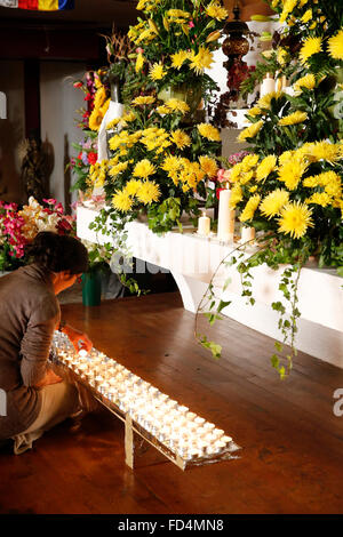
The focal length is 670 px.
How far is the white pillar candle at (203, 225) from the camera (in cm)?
278.8
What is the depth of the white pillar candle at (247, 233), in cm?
253.1
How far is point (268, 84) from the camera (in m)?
2.744
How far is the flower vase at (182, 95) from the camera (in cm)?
290.4
